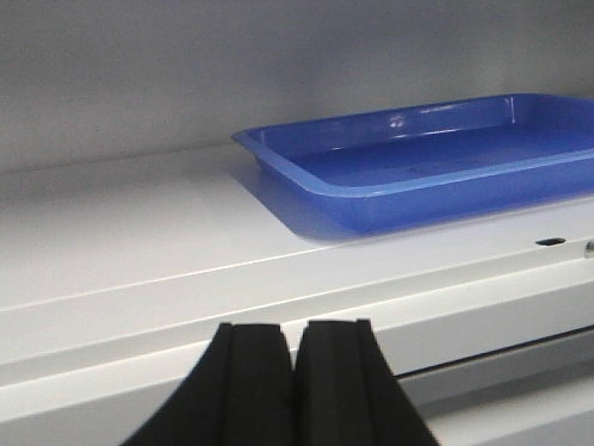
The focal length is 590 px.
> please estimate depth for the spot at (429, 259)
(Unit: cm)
29.9 centimeters.
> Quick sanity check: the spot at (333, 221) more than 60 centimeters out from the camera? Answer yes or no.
No.
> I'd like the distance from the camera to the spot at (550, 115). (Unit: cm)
57.6 centimeters.
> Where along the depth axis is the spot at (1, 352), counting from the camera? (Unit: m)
0.242 meters.
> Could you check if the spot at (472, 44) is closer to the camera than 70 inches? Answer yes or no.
Yes.
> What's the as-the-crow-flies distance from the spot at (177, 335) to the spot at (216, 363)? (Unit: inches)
6.2 inches.
